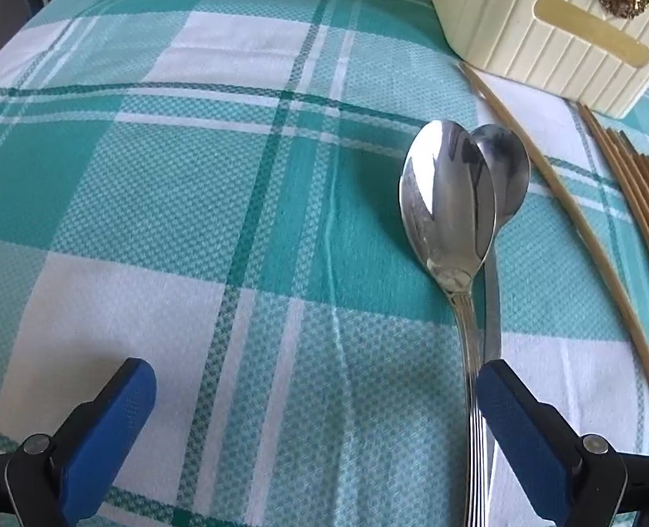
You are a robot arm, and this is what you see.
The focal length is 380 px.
Based on this photo, what's the distance between point 355,325 and the cream utensil holder located at 559,13?
=> Around 8.0 inches, point to point.
depth of the cream utensil holder located at 559,13
=> The cream utensil holder located at 559,13 sits about 5.9 inches away.
Measure how far point 34,187 and point 154,211 are from each other.
=> roughly 2.7 inches
